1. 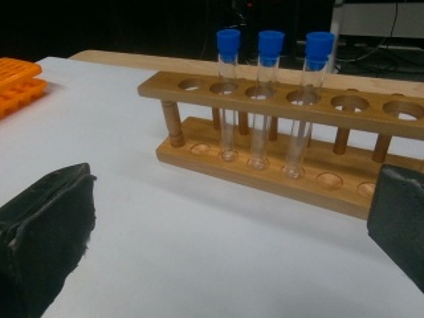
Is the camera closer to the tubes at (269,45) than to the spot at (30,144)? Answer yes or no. yes
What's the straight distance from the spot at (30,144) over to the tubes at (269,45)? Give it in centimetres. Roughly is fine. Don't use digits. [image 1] thirty-two centimetres
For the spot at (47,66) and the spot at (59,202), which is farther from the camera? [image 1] the spot at (47,66)
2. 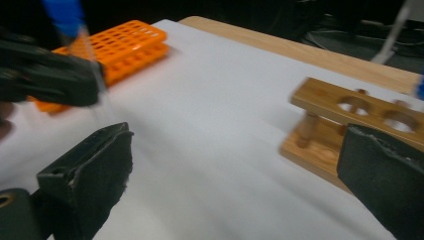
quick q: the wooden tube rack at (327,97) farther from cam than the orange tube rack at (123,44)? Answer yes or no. no
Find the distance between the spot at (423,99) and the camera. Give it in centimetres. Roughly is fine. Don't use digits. fourteen centimetres
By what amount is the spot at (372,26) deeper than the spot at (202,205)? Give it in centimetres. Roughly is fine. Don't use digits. one hundred fifty-four centimetres
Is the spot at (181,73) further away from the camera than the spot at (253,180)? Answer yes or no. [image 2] yes
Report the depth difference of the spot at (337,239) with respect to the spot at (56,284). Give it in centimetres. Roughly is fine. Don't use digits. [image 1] fourteen centimetres
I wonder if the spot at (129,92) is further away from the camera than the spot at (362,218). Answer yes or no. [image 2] yes
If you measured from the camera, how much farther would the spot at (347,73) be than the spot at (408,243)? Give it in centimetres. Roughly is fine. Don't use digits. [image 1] one hundred sixty-two centimetres
